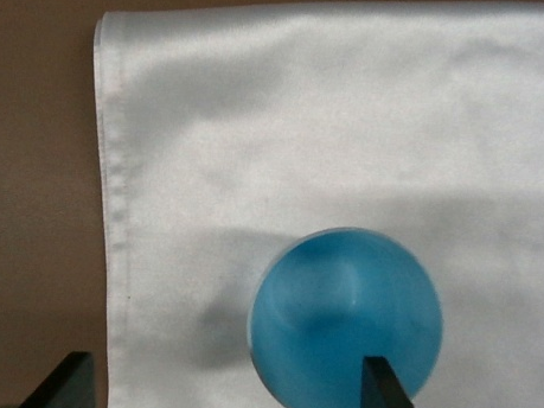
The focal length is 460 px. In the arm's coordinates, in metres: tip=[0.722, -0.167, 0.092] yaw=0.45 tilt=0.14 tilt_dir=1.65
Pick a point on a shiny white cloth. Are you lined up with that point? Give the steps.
Shiny white cloth: at (462, 132)
Spot straight below the gripper: (230, 323)
Gap right in the image ~ 0.135 m
Gap up in the image ~ 0.105 m
Image right, in the arm's axes = (cos(yaw), sin(yaw)) = (cos(0.45), sin(0.45)) = (0.900, 0.435)
Image up, in the arm's axes = (-sin(yaw), cos(yaw)) = (-0.435, 0.900)
Move = gap right * image right + gap up * image up = 0.135 * (0.900, 0.435) + 0.105 * (-0.435, 0.900) = (0.076, 0.153) m
Goal = tip + move = (0.722, -0.167) + (0.076, 0.153) = (0.798, -0.014) m
Distance to move = sqrt(0.076**2 + 0.153**2) = 0.171 m
Lined up (within 0.02 m)? 0.171 >= 0.02, so no
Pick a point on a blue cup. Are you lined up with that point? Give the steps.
Blue cup: at (346, 298)
Spot straight below the gripper: (230, 323)
Gap right in the image ~ 0.065 m
Gap up in the image ~ 0.012 m
Image right, in the arm's axes = (cos(yaw), sin(yaw)) = (cos(0.45), sin(0.45)) = (0.900, 0.435)
Image up, in the arm's axes = (-sin(yaw), cos(yaw)) = (-0.435, 0.900)
Move = gap right * image right + gap up * image up = 0.065 * (0.900, 0.435) + 0.012 * (-0.435, 0.900) = (0.053, 0.039) m
Goal = tip + move = (0.722, -0.167) + (0.053, 0.039) = (0.775, -0.128) m
Distance to move = sqrt(0.053**2 + 0.039**2) = 0.066 m
Lined up (within 0.02 m)? 0.066 >= 0.02, so no
